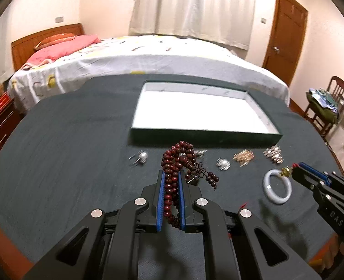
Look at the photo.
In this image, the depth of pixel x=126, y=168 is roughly 21 cm.
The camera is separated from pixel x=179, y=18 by 130 cm.
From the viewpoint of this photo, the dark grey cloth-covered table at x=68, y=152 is 21 cm away.
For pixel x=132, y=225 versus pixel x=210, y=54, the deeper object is pixel x=210, y=54.
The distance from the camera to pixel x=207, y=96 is 40 cm.
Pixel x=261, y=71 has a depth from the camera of 58 cm.
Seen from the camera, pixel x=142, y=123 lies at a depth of 29 cm.
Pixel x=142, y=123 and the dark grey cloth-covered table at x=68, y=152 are 16 cm apart.
